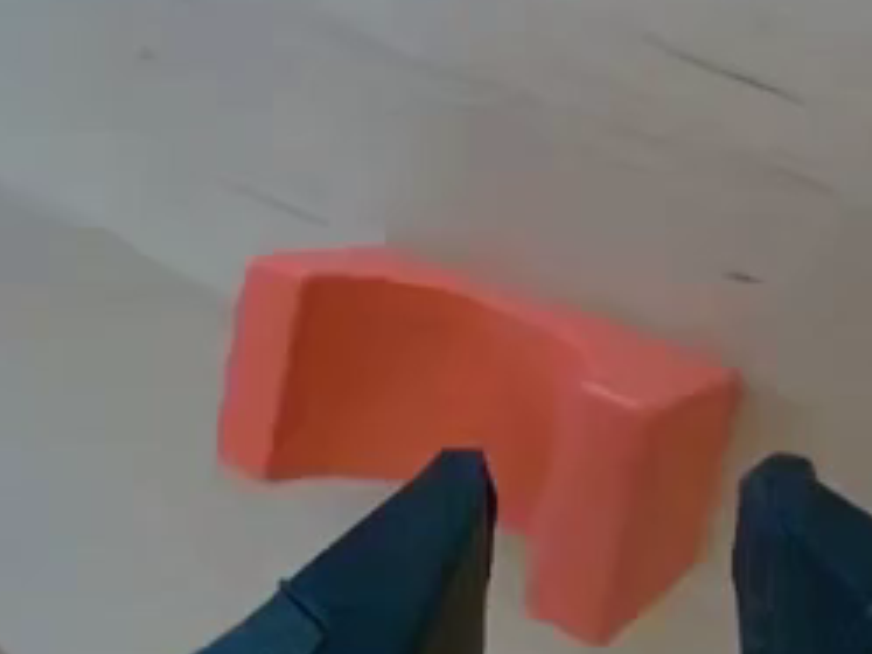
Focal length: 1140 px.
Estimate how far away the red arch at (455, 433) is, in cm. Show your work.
Real size ≈ 6.7 cm
Endpoints: (230, 359), (709, 518)
Apparent size = √((709 − 230)² + (518 − 359)²) = 505 px
Depth = focal length × real size / apparent size = 1140 × 6.7 / 505 = 15.1 cm
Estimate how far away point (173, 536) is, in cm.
21.8
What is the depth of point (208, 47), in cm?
20.0
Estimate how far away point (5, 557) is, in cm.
25.1
